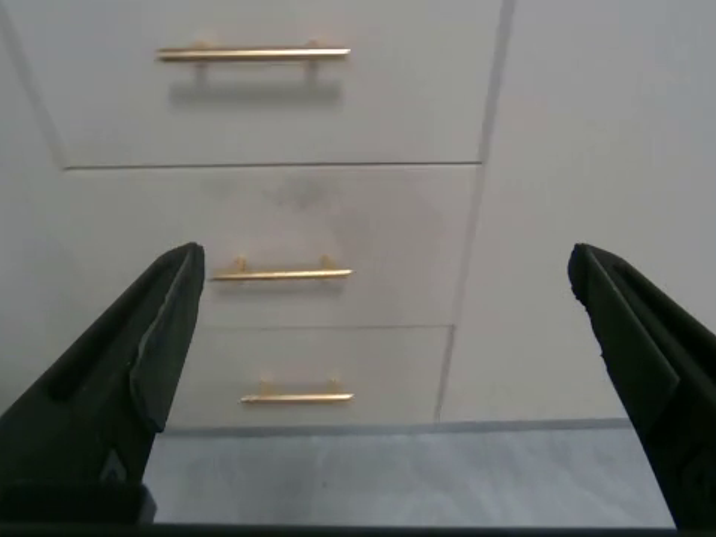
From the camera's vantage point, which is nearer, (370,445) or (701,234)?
(701,234)

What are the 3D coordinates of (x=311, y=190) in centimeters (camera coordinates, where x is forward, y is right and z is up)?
(44.0, -4.2, 7.1)

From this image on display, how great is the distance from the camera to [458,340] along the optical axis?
0.580m

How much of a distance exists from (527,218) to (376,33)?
0.226 m

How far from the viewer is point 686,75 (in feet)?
1.268

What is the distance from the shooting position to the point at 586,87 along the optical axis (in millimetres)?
389

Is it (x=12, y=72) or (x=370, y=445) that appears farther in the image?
(x=370, y=445)

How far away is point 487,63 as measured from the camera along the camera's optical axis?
0.374m

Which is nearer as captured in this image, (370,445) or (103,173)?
(103,173)

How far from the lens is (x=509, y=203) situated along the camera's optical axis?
0.458m

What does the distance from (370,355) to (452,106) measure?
31.4cm

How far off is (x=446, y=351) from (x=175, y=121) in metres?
0.391

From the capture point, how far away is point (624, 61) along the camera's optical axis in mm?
377

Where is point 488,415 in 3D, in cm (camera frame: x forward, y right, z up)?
(68.7, 18.4, -20.8)

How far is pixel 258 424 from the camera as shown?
67.2cm

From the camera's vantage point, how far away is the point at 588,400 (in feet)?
2.207

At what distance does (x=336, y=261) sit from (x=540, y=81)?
0.245 metres

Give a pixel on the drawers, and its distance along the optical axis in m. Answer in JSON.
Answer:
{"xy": [266, 224], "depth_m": 0.461}
